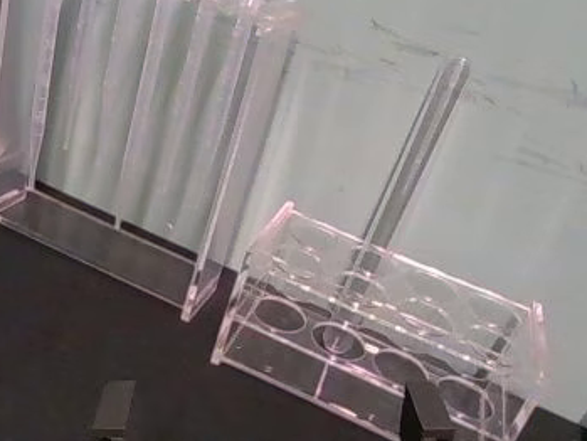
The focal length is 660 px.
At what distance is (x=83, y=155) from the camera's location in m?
0.455

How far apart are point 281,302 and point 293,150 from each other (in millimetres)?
93

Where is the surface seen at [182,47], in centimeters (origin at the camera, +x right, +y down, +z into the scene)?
(-6.9, -10.7, 40.2)

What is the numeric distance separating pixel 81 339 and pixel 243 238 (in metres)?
0.136

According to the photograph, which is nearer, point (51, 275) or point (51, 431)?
point (51, 431)

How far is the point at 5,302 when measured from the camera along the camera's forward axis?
351 millimetres

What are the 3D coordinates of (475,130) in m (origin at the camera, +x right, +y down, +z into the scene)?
(0.099, -0.050, 0.371)

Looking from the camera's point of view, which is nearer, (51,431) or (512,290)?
(51,431)

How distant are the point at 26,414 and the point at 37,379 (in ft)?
0.073

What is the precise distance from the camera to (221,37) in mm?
393

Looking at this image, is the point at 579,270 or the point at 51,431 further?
the point at 579,270

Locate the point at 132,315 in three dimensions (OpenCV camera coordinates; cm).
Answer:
(-9.2, 5.4, 37.3)

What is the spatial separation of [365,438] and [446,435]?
20.9 cm

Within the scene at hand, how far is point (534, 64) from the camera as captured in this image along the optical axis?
34.9 centimetres

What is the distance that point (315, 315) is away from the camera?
40.9 cm

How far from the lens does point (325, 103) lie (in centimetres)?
39.2

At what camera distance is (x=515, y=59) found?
0.351 meters

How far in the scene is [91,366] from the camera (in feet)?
1.090

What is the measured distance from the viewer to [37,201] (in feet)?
1.442

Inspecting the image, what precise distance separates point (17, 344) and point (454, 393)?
242mm

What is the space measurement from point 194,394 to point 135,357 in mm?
38
